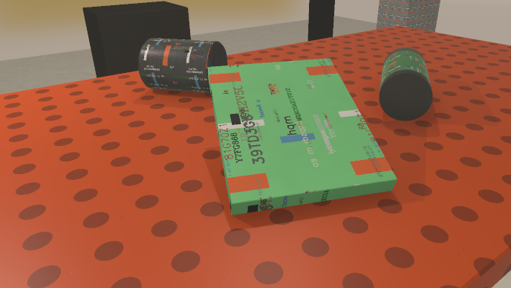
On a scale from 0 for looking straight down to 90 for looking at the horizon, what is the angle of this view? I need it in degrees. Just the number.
62

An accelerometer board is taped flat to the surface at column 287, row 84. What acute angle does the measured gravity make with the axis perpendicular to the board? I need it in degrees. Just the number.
21

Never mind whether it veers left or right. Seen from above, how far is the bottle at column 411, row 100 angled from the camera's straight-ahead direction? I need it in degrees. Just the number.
20

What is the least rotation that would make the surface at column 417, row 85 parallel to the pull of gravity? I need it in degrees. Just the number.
0

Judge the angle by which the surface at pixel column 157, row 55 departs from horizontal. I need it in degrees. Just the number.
54

